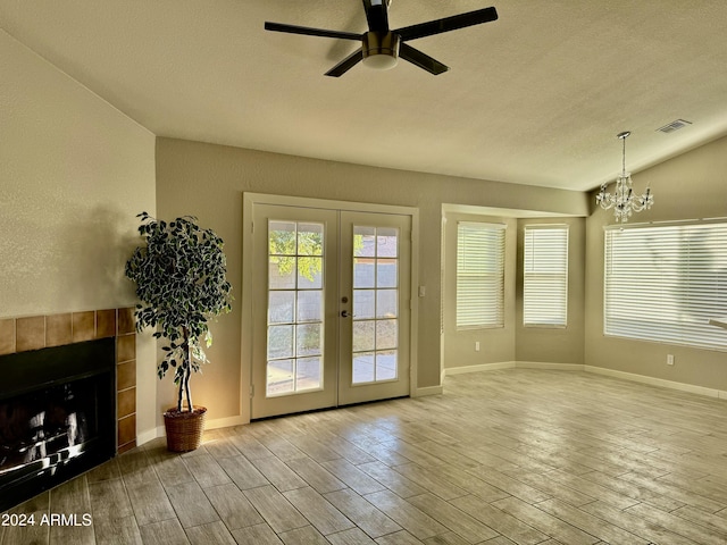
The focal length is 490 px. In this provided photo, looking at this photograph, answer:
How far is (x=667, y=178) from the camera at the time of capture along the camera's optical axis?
5984 millimetres

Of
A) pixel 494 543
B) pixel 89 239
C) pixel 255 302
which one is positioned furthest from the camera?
pixel 255 302

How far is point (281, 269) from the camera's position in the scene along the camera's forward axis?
448cm

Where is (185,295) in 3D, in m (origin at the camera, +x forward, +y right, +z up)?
(3.52, -1.28, -0.17)

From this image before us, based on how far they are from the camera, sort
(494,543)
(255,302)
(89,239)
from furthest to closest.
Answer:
(255,302) > (89,239) > (494,543)

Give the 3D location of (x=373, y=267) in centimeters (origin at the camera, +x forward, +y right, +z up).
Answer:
(503, 10, 5)

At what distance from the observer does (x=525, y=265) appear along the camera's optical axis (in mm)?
7027

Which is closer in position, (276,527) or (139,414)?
(276,527)

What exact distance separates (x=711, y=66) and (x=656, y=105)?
605mm

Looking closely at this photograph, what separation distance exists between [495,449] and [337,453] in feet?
4.07

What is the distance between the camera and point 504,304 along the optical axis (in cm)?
697

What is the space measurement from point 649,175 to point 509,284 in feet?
7.32

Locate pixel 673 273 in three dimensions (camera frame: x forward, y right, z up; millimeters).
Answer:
(5918, 3750, -7)

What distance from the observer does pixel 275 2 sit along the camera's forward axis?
8.54ft

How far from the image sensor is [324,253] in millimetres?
4707

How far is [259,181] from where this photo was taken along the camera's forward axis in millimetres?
4398

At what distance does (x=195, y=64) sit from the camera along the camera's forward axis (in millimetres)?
3072

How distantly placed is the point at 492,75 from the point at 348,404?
10.7ft

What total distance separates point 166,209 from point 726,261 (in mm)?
5890

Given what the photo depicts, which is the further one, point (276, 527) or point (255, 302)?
point (255, 302)

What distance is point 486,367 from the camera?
6.85 m

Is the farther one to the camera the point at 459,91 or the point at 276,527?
the point at 459,91

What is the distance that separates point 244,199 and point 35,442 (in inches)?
92.1
